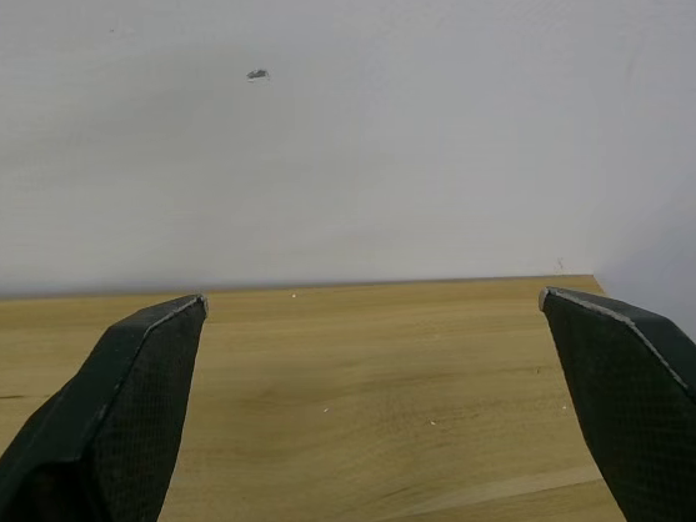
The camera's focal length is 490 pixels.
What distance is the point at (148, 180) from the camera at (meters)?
~0.179 m
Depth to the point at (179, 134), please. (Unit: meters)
~0.168 m
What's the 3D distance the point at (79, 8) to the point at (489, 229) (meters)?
~0.187 m
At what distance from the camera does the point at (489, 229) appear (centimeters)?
~23.9 cm
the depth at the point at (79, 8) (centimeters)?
~13.4 cm
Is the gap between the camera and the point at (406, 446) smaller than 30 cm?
yes
